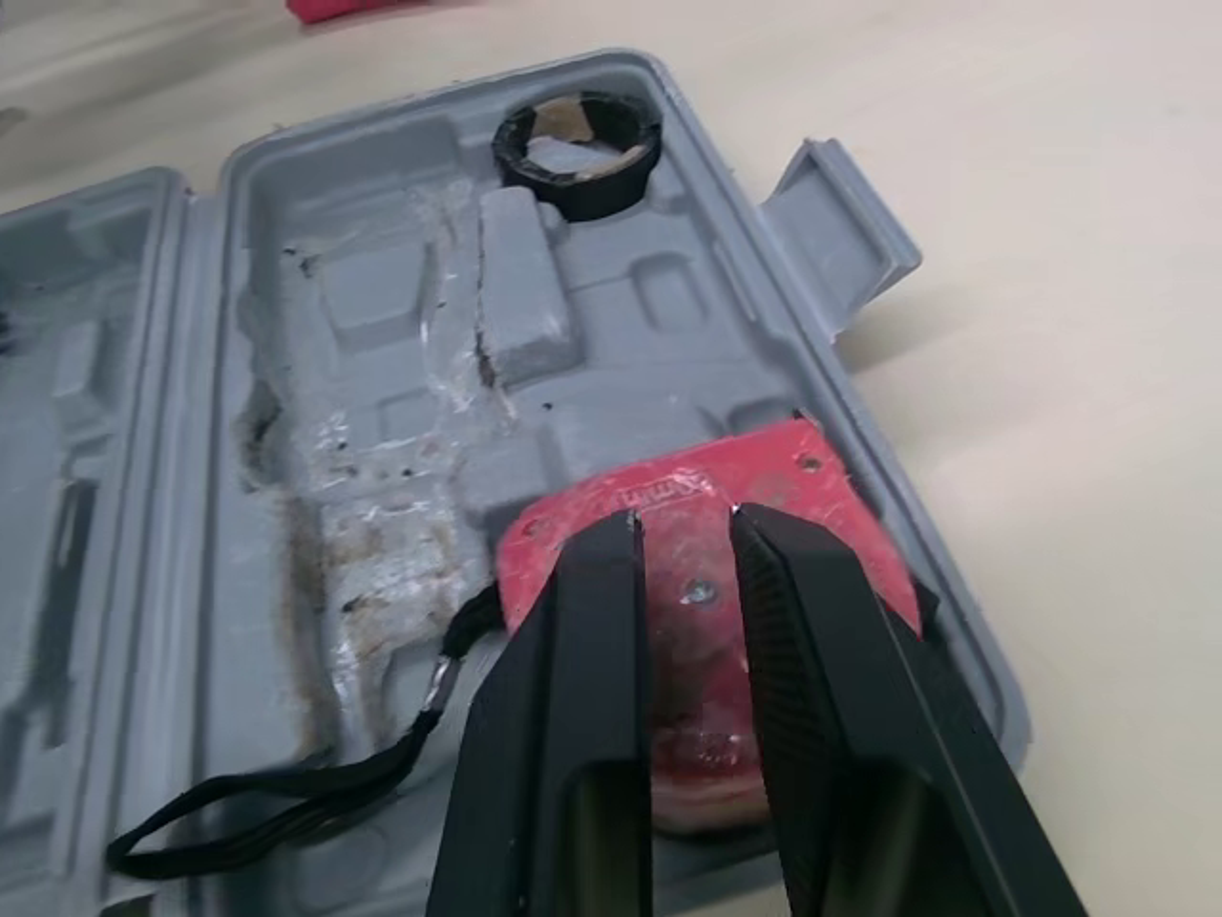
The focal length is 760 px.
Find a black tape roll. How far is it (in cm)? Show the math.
Position in the image: (621, 123)
Edge pixels: (495, 156), (657, 156)
Apparent span = 657 - 495 = 162 px
Real span ≈ 4.3 cm
Distance = focal length * real span / apparent span = 760 * 4.3 / 162 = 20.2 cm
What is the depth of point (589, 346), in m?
0.17
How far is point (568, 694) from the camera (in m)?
0.06
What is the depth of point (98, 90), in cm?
29.6
